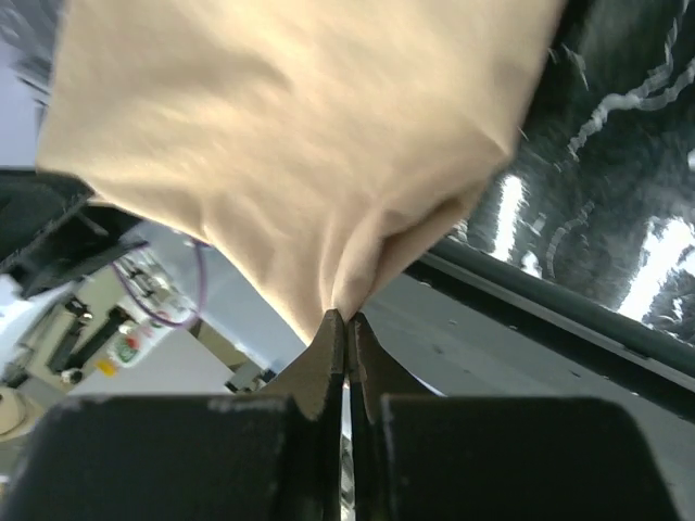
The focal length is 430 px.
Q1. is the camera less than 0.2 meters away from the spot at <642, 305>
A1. Yes

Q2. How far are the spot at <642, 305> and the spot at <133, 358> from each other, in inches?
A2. 36.6

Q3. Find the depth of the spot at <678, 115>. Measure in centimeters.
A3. 10.7

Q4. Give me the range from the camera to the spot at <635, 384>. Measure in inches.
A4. 7.2

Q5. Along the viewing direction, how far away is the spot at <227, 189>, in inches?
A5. 8.0

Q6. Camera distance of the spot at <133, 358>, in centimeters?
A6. 87.4

